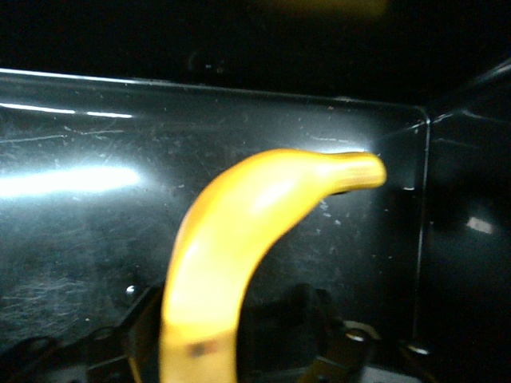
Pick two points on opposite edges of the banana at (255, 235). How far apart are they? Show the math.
Real size ≈ 10.9 cm
Endpoints: (158, 368), (318, 152)
Size in pixels = √((318 − 158)² + (368 − 152)²) = 269 px
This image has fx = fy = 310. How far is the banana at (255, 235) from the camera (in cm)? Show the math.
Depth = focal length × real size / size in pixels = 310 × 10.9 / 269 = 12.6 cm
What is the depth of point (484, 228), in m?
0.134
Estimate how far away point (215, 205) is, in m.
0.121
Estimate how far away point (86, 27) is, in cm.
11.7
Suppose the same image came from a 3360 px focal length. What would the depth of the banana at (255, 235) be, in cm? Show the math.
Depth = focal length × real size / size in pixels = 3360 × 10.9 / 269 = 136.1 cm
